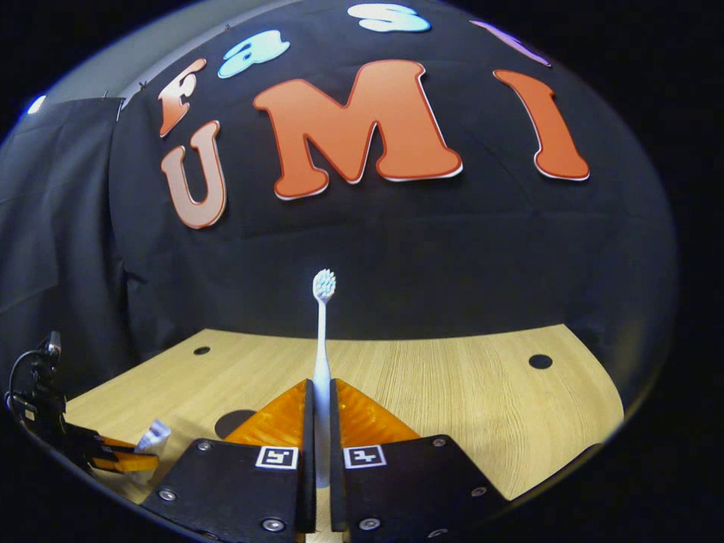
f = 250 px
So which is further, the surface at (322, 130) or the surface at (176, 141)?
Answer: The surface at (176, 141).
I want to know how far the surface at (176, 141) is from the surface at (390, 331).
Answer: Approx. 34.1 inches.
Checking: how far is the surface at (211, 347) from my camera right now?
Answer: Approx. 23.1 inches.
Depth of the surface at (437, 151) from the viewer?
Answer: Approx. 14.1 inches.
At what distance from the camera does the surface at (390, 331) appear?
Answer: Approx. 21.5 inches.
